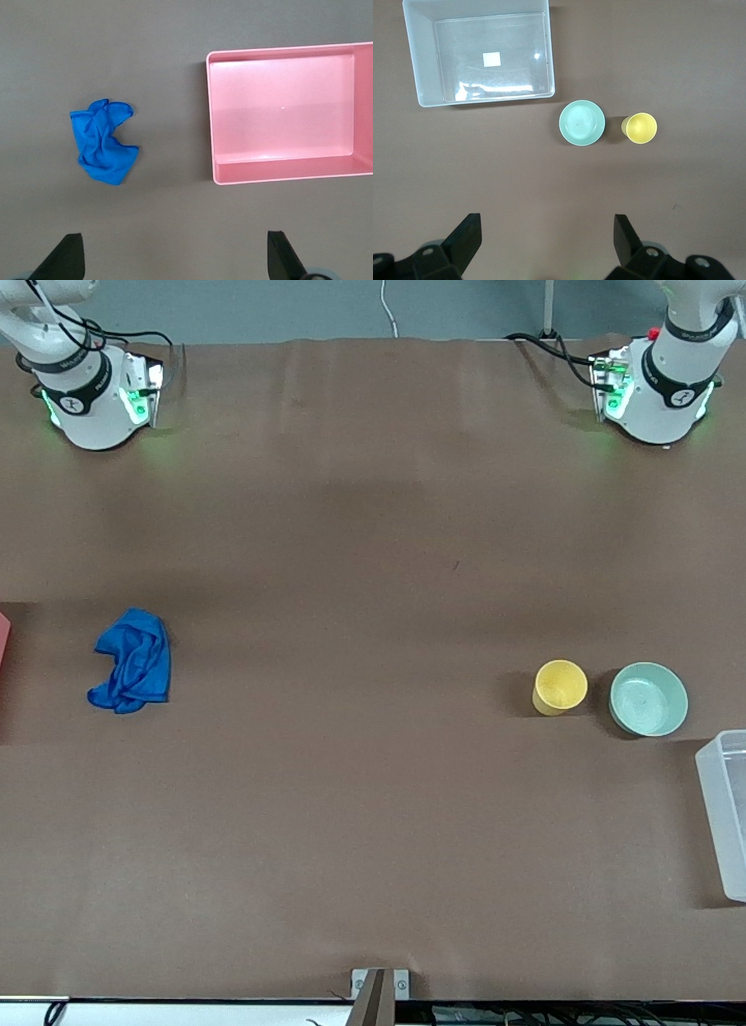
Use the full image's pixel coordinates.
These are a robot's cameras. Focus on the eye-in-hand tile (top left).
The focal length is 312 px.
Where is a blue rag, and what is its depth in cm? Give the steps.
Position in the image: (104, 141)
Opposite edges: (99, 100), (115, 185)
Apparent size = √((115 − 99)² + (185 − 100)²) = 86 px
Actual size ≈ 17.9 cm
Distance from the camera = focal length × actual size ÷ apparent size = 312 × 17.9 ÷ 86 = 64.9 cm
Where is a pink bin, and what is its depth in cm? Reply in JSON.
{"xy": [296, 172], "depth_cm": 59.0}
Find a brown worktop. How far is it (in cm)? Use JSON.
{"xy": [178, 2], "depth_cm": 60.8}
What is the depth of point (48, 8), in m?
0.611
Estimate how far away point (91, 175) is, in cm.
64.1
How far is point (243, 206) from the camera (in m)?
0.674
